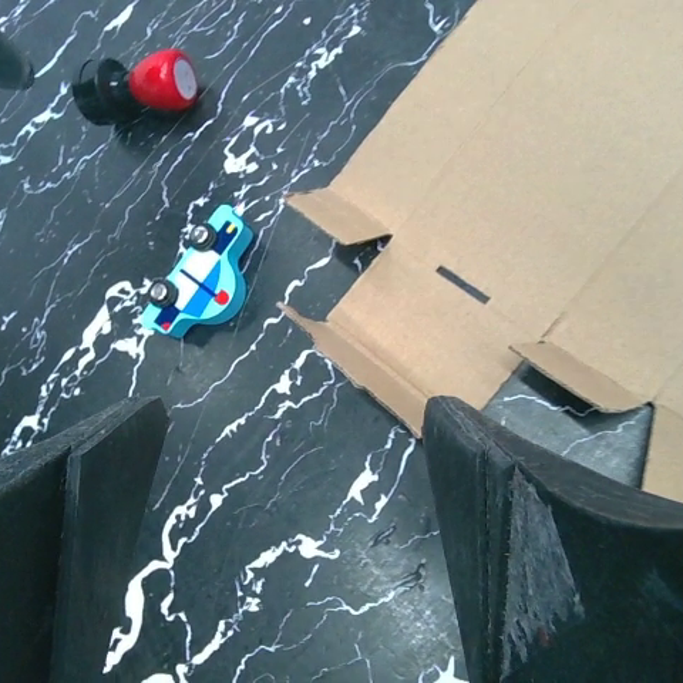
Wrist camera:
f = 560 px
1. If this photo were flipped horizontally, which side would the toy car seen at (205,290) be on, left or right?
Right
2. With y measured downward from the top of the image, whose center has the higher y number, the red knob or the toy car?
The toy car
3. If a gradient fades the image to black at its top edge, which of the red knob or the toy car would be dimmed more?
The red knob
